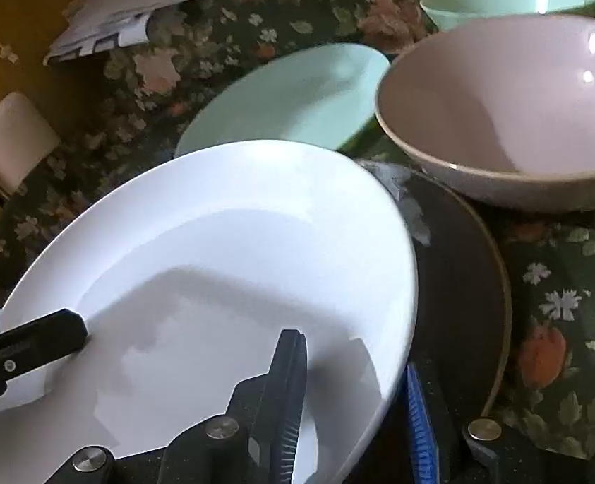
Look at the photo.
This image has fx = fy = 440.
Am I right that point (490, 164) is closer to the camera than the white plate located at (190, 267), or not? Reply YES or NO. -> NO.
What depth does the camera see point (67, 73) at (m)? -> 0.463 metres.
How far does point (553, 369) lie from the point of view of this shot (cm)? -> 12.8 centimetres.
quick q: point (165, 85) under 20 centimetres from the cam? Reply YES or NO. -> NO.
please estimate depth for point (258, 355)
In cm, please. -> 13.8 centimetres.
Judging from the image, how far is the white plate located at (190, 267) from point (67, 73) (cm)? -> 43.4 centimetres.
